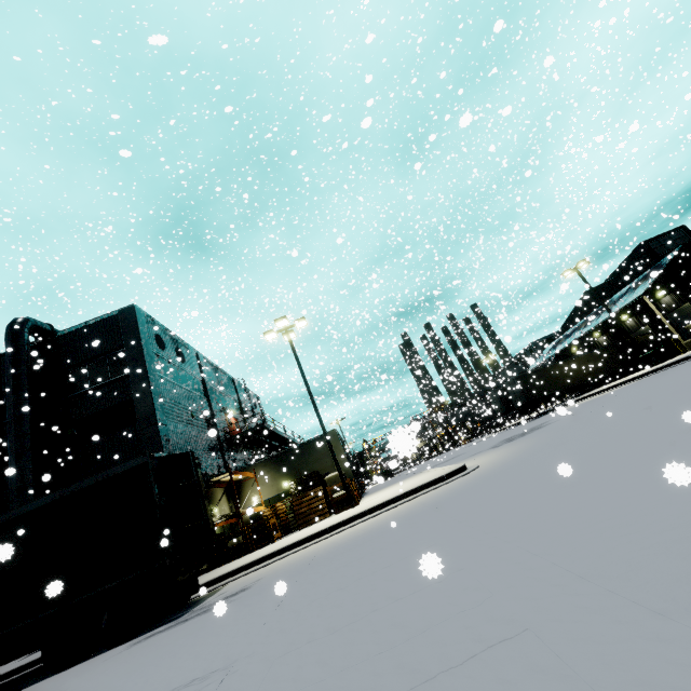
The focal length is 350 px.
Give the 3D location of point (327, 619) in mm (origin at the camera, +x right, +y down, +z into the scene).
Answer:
(-182, 2804, 3539)

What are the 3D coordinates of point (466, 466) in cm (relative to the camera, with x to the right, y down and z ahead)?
(472, 472, 1341)

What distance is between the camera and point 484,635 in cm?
204

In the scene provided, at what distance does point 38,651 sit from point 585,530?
20426mm

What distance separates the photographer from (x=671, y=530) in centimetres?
230

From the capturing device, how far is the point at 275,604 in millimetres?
5164

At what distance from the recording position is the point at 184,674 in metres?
3.78

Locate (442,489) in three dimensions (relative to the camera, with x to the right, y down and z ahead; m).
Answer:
(2.89, 4.31, 10.34)

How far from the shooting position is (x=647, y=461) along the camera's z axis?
13.3ft

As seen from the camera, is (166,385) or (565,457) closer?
(565,457)

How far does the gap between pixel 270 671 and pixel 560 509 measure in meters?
3.19

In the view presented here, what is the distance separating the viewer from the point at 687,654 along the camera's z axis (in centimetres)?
133

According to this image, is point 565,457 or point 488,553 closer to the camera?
point 488,553

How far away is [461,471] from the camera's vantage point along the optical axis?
12.0 m

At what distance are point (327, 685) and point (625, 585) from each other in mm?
1930

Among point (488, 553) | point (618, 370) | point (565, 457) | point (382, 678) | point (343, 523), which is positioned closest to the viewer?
point (382, 678)

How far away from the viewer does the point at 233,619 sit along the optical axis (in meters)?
5.39

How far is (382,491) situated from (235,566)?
887 cm

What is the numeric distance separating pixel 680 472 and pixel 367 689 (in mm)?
2069

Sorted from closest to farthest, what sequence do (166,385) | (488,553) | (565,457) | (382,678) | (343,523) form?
(382,678), (488,553), (565,457), (343,523), (166,385)

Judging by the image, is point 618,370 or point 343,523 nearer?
point 343,523

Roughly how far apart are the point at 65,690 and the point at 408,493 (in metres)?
9.00

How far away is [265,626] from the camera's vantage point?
166 inches
